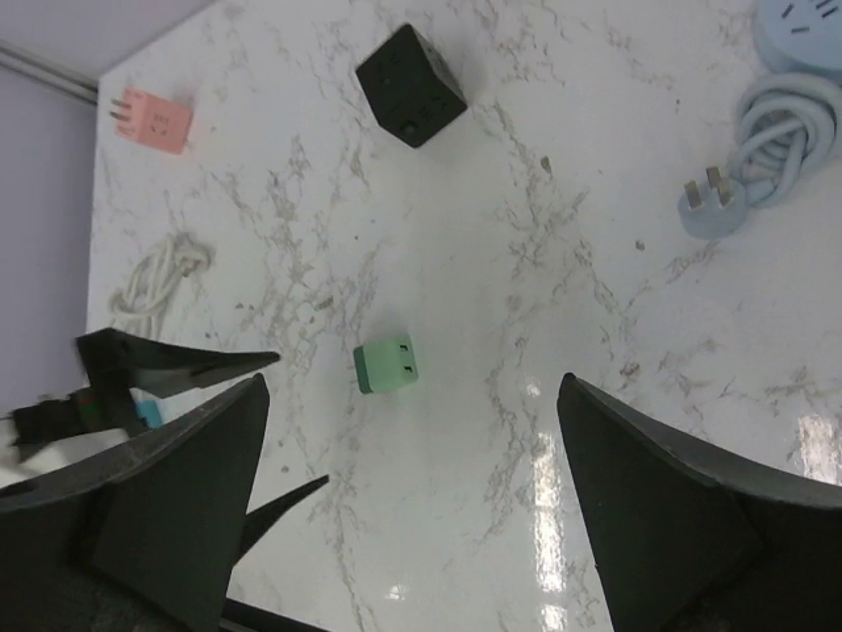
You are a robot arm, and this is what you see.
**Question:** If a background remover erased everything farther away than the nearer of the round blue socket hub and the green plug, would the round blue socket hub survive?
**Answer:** Yes

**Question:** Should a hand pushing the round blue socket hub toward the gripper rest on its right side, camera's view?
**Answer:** Yes

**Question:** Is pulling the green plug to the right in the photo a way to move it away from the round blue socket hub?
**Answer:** No

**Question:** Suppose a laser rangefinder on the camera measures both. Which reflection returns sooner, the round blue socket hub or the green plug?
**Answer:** The round blue socket hub

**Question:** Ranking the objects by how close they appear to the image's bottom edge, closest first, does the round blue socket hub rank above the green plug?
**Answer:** No

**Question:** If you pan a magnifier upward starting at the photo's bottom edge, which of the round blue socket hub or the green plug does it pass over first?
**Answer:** The green plug

